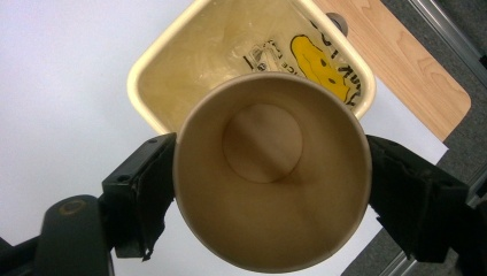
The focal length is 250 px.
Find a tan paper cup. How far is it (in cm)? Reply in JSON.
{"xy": [272, 167], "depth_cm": 16.8}
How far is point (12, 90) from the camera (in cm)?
31.4
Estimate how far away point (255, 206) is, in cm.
13.5
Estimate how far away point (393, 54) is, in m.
0.380
